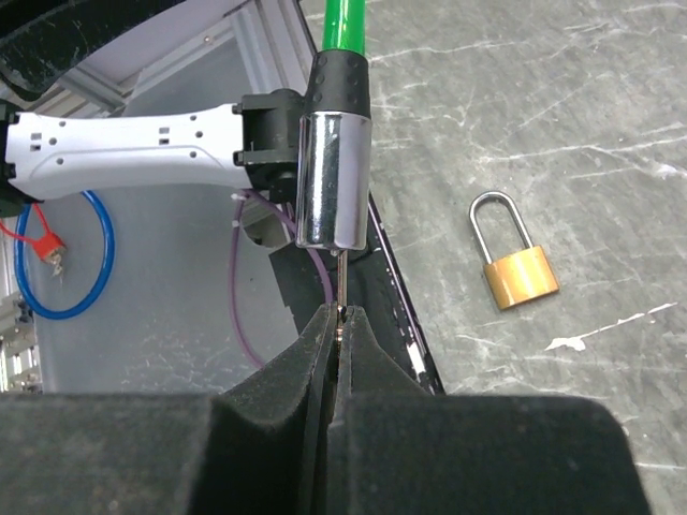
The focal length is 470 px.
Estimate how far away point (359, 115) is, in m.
0.13
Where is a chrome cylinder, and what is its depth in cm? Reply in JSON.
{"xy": [334, 144], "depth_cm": 13.0}
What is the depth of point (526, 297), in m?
0.42
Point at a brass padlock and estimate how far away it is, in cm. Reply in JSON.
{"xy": [517, 274], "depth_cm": 43.0}
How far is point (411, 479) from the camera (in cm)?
3.0
